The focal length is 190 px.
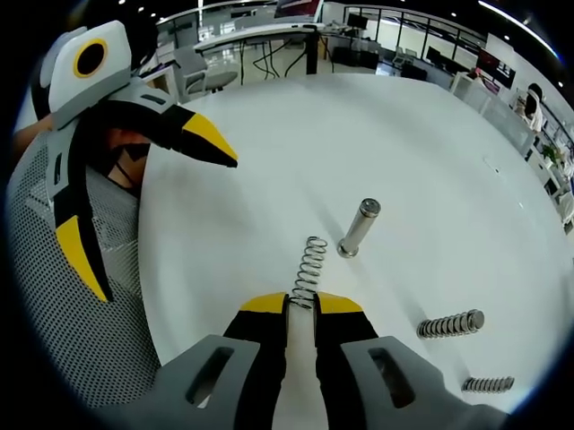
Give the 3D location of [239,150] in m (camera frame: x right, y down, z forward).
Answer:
(-0.066, -0.074, 0.216)

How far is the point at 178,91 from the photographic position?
53.75 inches

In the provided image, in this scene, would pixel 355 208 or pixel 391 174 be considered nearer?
pixel 355 208

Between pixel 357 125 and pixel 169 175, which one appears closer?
pixel 169 175

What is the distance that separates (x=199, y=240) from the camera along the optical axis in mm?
146

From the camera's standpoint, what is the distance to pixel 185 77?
1.338 metres

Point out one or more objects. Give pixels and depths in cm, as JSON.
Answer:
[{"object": "thin coiled steel spring", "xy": [309, 267], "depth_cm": 13.5}, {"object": "bare metal pin", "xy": [359, 228], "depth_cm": 10.7}]

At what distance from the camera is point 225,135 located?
0.781 ft

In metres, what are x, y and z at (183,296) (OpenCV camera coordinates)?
(-0.086, 0.066, 0.118)

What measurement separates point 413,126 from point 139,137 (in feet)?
1.315

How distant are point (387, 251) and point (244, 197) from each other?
13.6 cm

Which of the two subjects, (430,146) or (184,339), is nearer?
(184,339)

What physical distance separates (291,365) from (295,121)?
11.15 inches

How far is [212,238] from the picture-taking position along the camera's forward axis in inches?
5.82

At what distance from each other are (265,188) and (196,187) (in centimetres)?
7.6

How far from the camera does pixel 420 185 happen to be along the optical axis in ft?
0.603

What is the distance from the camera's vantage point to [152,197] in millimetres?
176

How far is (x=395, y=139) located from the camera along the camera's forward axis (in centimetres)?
23.7
